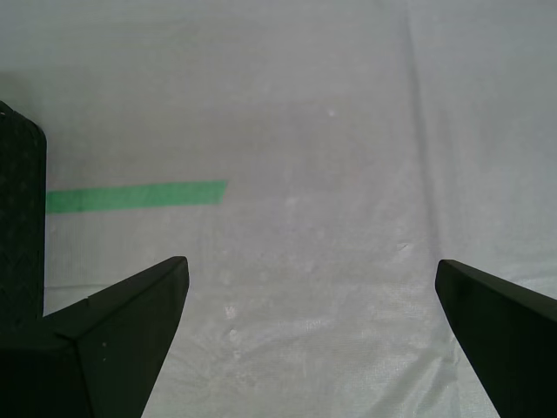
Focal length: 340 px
[request] What's the 3D distance the spot at pixel (363, 252) to the spot at pixel (362, 285) in metres? Format: JSON
[reply] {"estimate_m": 0.025}
[request] Under 0.19 m from the camera, the spot at pixel (30, 251)? Format: JSON
[reply] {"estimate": false}
[request] How far away does the spot at pixel (362, 285) sit from the point where this was shot in metres? Format: JSON
[reply] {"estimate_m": 0.259}
[request] What depth does the camera see the spot at pixel (216, 44) at in metres? Format: JSON
[reply] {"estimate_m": 0.290}
[request] Estimate, in the real 3D scene, the distance from the spot at pixel (216, 124) to the spot at pixel (543, 160). (Unit: metres) Format: JSON
[reply] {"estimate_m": 0.272}
[request] Determine whether the spot at pixel (543, 160) is positioned at a distance of less than 0.15 m from the camera. Format: JSON
[reply] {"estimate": false}
[request] Compute the depth of the spot at pixel (363, 252) in camera coordinates. (Unit: metres) Format: JSON
[reply] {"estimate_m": 0.263}
[request] I'd like the distance from the camera to the spot at pixel (299, 401). (Unit: metres) Format: JSON
[reply] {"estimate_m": 0.246}
